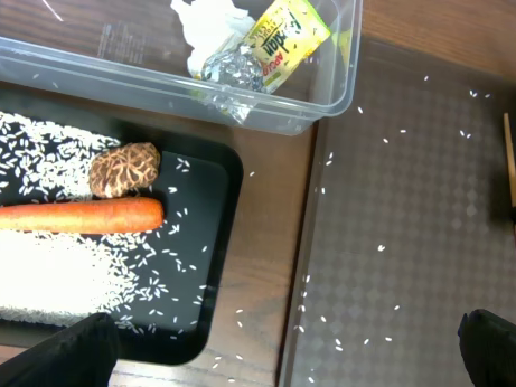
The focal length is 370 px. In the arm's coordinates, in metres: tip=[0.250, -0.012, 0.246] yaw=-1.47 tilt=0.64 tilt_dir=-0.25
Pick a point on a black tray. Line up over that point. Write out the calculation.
Black tray: pixel (210, 291)
Spot straight below the gripper: (222, 274)
Offset right in the image ~ -0.010 m
Offset up in the image ~ -0.015 m
Image right, in the arm's axes = (cos(yaw), sin(yaw)) = (cos(-1.47), sin(-1.47)) = (0.101, -0.995)
Image up, in the arm's axes = (-sin(yaw), cos(yaw)) = (0.995, 0.101)
Move = offset right * image right + offset up * image up = -0.010 * (0.101, -0.995) + (-0.015) * (0.995, 0.101) = (-0.016, 0.008) m
Target = tip + move = (0.250, -0.012) + (-0.016, 0.008) = (0.234, -0.004) m
Length of the move = sqrt((-0.016)**2 + 0.008**2) = 0.018 m
Lined up already (within 0.02 m)? 0.018 < 0.02, so yes
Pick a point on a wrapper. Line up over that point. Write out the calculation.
Wrapper: pixel (223, 68)
Spot straight below the gripper: (222, 274)
Offset right in the image ~ -0.010 m
Offset up in the image ~ 0.173 m
Image right, in the arm's axes = (cos(yaw), sin(yaw)) = (cos(-1.47), sin(-1.47)) = (0.101, -0.995)
Image up, in the arm's axes = (-sin(yaw), cos(yaw)) = (0.995, 0.101)
Move = offset right * image right + offset up * image up = -0.010 * (0.101, -0.995) + 0.173 * (0.995, 0.101) = (0.171, 0.027) m
Target = tip + move = (0.250, -0.012) + (0.171, 0.027) = (0.421, 0.015) m
Length of the move = sqrt(0.171**2 + 0.027**2) = 0.173 m
Lined up already (within 0.02 m)? 0.173 >= 0.02, so no
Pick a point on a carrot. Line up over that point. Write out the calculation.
Carrot: pixel (69, 215)
Spot straight below the gripper: (222, 274)
Offset right in the image ~ -0.126 m
Offset up in the image ~ 0.048 m
Image right, in the arm's axes = (cos(yaw), sin(yaw)) = (cos(-1.47), sin(-1.47)) = (0.101, -0.995)
Image up, in the arm's axes = (-sin(yaw), cos(yaw)) = (0.995, 0.101)
Move = offset right * image right + offset up * image up = -0.126 * (0.101, -0.995) + 0.048 * (0.995, 0.101) = (0.035, 0.130) m
Target = tip + move = (0.250, -0.012) + (0.035, 0.130) = (0.285, 0.118) m
Length of the move = sqrt(0.035**2 + 0.130**2) = 0.135 m
Lined up already (within 0.02 m)? 0.135 >= 0.02, so no
